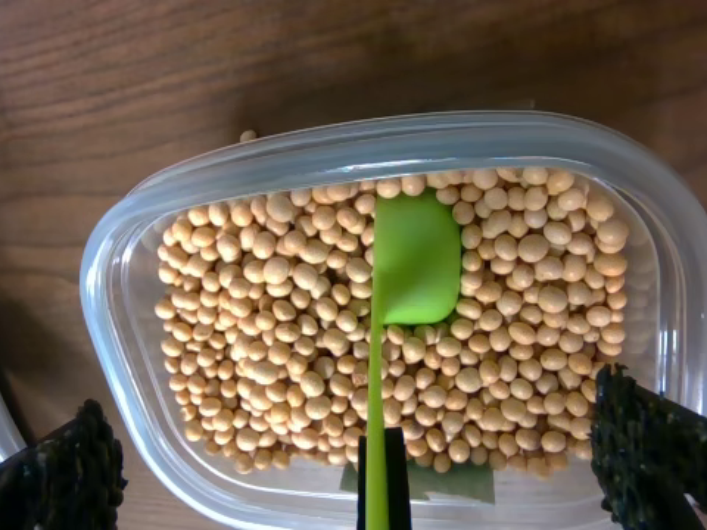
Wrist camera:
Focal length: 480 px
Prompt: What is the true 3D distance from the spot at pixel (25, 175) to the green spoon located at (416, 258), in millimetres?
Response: 191 mm

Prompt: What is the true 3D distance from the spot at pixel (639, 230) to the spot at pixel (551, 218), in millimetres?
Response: 20 mm

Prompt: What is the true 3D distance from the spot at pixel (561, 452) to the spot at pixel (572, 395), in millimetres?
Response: 18 mm

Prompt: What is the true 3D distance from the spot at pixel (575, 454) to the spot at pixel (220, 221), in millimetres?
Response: 122 mm

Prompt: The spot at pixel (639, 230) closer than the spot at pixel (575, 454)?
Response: yes

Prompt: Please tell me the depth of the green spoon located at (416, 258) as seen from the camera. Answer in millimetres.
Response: 131 mm

